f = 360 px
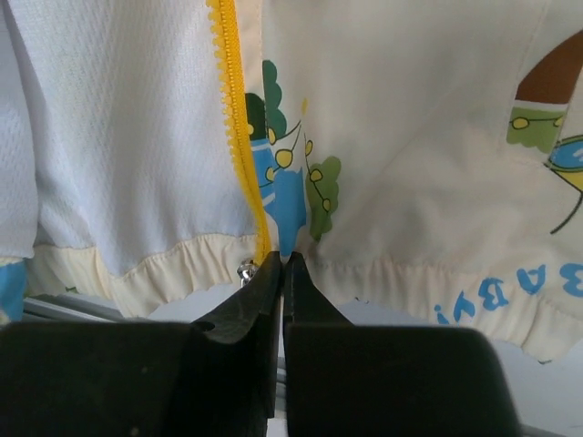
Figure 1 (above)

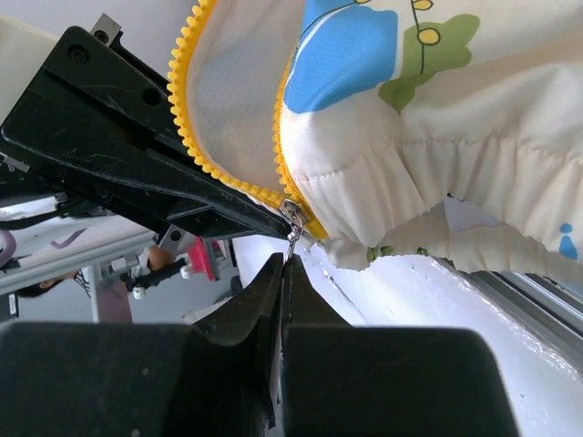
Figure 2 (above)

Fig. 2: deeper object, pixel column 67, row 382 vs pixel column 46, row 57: pixel column 46, row 57
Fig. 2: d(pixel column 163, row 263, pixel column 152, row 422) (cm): 164.9
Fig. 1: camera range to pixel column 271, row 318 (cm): 8.1
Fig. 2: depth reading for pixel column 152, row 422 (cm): 2.9
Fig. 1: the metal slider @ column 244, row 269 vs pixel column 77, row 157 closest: pixel column 77, row 157
